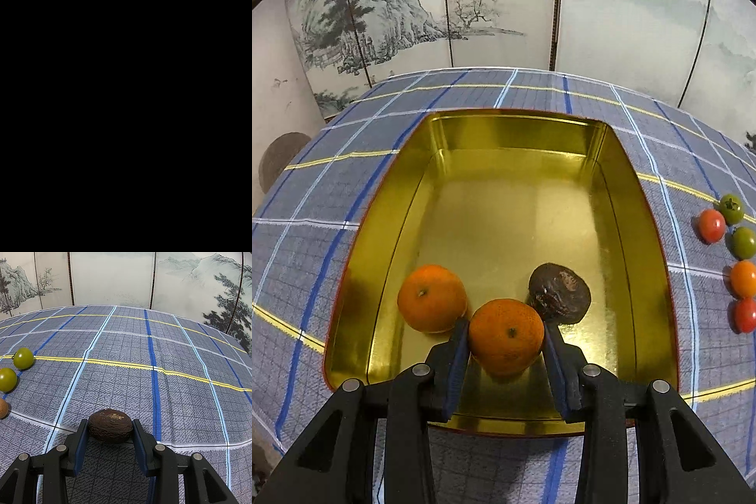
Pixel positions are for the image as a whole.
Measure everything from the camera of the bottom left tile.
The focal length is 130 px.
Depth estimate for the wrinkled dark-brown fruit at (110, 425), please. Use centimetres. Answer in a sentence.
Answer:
Seen from the camera, the wrinkled dark-brown fruit at (110, 425) lies at a depth of 10 centimetres.
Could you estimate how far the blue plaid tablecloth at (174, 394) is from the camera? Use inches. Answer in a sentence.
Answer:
Measured from the camera, the blue plaid tablecloth at (174, 394) is 6 inches away.
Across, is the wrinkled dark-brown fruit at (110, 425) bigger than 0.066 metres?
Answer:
no
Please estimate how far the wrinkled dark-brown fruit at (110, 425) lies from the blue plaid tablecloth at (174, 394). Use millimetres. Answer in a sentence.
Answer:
A straight line from the wrinkled dark-brown fruit at (110, 425) to the blue plaid tablecloth at (174, 394) would be 99 millimetres long.
